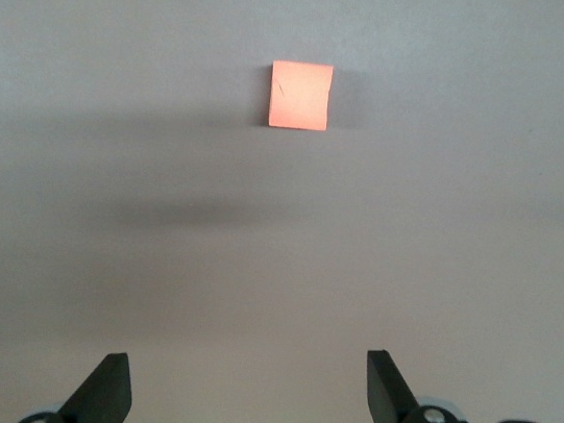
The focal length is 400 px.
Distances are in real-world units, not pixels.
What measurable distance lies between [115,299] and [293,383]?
0.276m

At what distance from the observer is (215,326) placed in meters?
0.548

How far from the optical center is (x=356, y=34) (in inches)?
17.32

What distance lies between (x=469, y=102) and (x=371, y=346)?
1.117 feet

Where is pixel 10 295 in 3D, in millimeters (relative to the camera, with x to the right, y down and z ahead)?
(-361, 112, 527)

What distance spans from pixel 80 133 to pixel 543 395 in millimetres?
728

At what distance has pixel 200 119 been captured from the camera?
1.523ft

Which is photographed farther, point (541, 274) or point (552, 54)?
point (541, 274)

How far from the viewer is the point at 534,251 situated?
0.522m

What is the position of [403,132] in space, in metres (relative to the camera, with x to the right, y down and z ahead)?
(0.142, -0.092, 0.473)

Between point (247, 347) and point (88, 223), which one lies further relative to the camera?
point (247, 347)

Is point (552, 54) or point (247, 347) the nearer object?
point (552, 54)

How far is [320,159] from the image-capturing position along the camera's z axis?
1.579 feet

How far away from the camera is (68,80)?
1.468 feet

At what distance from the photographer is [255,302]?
1.763 ft

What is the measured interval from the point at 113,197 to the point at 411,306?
1.349 ft

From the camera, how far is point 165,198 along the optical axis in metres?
0.492

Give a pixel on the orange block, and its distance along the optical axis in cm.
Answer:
[300, 95], 41.3 cm
